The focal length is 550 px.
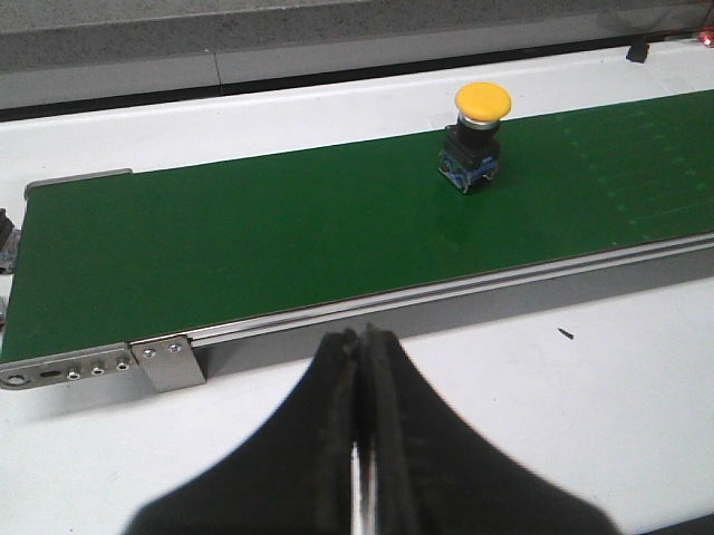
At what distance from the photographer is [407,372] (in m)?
0.10

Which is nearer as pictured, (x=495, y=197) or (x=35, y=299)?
(x=35, y=299)

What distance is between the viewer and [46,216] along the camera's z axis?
1.298 feet

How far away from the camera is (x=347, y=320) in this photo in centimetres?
41.8

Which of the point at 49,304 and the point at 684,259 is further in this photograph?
the point at 684,259

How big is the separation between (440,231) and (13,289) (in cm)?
28.6

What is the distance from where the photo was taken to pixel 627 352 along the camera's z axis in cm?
41.3

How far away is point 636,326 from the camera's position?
42.8 centimetres

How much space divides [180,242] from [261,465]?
33.5 centimetres

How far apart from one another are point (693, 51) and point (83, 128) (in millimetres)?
699

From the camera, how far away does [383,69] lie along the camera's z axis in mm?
623

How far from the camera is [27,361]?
32.4 centimetres

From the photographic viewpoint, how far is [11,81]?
53.3 cm

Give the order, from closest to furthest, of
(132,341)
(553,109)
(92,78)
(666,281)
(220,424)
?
1. (132,341)
2. (220,424)
3. (666,281)
4. (92,78)
5. (553,109)

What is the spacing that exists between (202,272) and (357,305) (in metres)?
0.11

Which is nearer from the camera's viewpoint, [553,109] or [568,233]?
[568,233]

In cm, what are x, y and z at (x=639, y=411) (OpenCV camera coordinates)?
(19.7, 11.8, 38.5)

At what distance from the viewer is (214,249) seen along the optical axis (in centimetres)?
38.1

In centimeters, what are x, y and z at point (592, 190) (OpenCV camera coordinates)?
(18.0, -4.0, 42.1)

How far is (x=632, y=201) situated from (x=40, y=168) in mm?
516

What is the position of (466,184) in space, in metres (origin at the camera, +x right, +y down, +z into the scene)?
(0.081, -0.043, 0.406)

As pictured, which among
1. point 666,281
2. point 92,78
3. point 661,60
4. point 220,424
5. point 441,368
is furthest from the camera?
point 661,60

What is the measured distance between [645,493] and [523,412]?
86 mm
